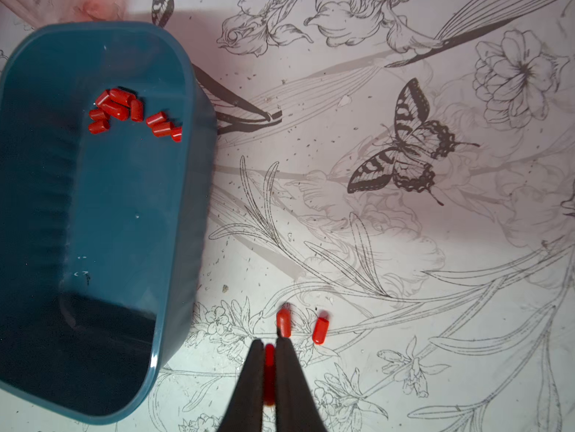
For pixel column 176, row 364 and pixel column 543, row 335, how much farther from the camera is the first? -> 1.4 inches
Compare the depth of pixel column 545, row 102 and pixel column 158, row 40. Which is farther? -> pixel column 545, row 102
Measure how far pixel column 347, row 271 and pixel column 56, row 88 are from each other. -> 11.1 inches
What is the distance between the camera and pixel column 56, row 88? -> 7.8 inches
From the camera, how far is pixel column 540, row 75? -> 7.2 inches
